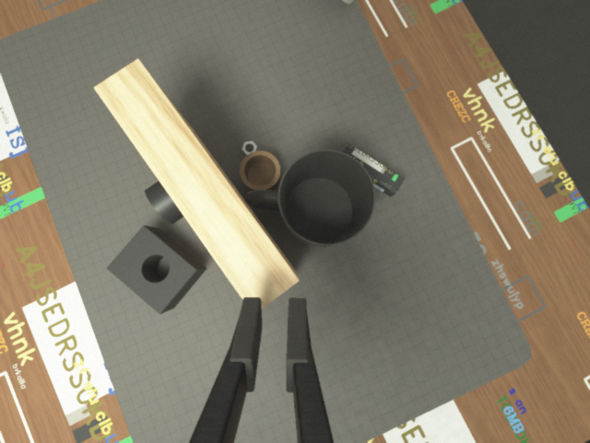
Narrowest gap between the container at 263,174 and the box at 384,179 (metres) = 0.056
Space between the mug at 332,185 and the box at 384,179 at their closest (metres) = 0.015
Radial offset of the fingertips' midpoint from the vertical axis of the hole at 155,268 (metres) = 0.108
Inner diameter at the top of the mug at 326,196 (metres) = 0.070
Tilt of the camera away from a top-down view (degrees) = 7
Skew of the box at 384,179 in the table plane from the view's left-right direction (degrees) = 34
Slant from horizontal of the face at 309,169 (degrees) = 87
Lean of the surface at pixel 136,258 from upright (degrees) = 90
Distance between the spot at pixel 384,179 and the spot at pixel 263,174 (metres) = 0.115
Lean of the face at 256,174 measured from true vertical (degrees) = 90
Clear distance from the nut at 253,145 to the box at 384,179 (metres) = 0.079
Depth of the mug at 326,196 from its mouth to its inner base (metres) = 0.068
